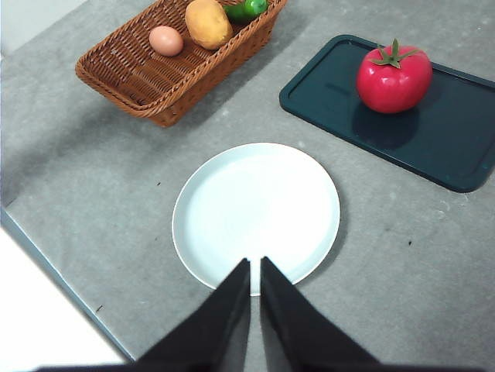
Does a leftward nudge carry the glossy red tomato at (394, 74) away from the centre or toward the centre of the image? toward the centre
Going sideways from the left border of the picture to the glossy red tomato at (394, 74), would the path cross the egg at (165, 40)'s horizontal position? yes
